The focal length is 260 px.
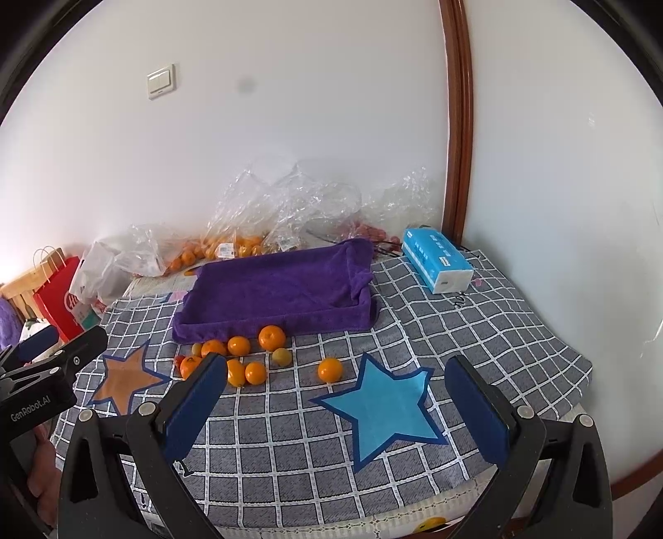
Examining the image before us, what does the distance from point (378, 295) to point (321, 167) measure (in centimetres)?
38.1

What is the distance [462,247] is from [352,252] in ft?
1.260

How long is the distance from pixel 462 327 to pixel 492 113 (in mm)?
524

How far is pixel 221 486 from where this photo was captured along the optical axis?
0.657 feet

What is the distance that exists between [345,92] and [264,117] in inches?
8.34

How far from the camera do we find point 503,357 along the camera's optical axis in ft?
1.044

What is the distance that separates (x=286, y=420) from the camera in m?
0.276

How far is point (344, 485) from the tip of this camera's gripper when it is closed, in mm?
203

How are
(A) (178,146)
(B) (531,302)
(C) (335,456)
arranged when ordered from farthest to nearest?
(A) (178,146)
(B) (531,302)
(C) (335,456)

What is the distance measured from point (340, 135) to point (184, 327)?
564mm

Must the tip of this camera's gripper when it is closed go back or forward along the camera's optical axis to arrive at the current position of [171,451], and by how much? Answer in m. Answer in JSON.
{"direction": "back", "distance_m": 0.074}

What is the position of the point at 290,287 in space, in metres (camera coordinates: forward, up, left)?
(0.496, -0.010, 0.090)

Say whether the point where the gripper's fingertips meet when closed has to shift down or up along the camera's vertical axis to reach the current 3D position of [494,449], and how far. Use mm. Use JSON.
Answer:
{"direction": "down", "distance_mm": 19}

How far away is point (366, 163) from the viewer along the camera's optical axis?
62.8 centimetres

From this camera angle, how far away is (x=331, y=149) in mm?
596

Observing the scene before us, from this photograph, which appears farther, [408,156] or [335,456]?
[408,156]

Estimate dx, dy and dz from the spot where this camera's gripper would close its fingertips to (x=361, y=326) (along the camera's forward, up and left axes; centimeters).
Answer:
(26.9, -3.2, -3.8)

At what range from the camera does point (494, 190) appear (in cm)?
52.7

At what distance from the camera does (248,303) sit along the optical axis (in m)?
0.463

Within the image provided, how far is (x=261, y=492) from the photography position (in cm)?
20.2

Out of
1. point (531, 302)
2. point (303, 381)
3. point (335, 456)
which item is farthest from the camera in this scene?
point (531, 302)

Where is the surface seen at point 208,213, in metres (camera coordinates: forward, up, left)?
(0.634, 0.194, 0.360)

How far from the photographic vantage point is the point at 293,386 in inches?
12.79

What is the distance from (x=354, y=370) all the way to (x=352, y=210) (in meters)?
0.361

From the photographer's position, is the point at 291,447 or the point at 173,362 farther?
the point at 173,362

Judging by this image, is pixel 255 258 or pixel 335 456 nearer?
pixel 335 456

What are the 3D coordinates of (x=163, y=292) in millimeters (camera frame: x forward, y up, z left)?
(506, -24, 411)
